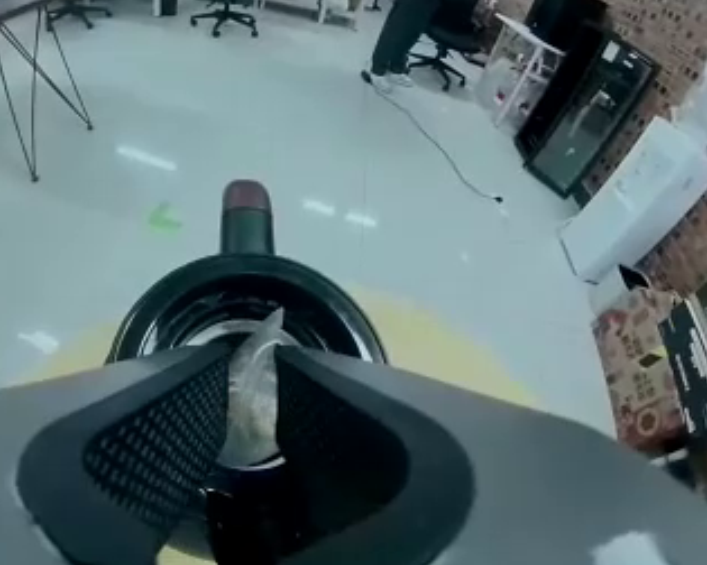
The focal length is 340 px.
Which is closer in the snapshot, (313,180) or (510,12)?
(313,180)

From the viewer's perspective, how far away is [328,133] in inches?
70.75

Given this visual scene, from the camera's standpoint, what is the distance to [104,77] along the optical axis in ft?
4.92

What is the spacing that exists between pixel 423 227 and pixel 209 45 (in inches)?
85.91

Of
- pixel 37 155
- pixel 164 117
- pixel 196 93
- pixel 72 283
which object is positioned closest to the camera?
pixel 72 283

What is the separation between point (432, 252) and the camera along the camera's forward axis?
152.9 cm

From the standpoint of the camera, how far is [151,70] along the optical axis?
1.68 meters

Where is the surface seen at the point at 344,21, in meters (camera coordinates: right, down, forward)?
(0.053, -2.900, 3.144)

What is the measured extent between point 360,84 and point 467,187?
1.16 m

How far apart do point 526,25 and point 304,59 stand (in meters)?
1.83

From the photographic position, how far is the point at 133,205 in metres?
1.14

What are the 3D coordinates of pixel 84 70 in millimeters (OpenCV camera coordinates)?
(-1752, -1360, 1474)

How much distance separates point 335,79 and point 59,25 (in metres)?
2.67

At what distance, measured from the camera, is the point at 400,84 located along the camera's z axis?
247.0cm

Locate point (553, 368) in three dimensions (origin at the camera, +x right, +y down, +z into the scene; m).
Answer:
(0.815, 0.371, 1.397)

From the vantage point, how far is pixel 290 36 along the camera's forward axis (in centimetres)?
252.3

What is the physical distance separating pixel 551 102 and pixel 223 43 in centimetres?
252.5

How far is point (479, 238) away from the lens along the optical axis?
167.6cm

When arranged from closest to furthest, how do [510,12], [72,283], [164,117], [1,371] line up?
[1,371] → [72,283] → [164,117] → [510,12]

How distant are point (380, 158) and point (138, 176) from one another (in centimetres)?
126.3

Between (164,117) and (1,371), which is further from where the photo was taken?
(164,117)

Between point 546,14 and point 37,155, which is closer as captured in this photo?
point 37,155

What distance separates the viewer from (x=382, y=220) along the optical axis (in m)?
1.54
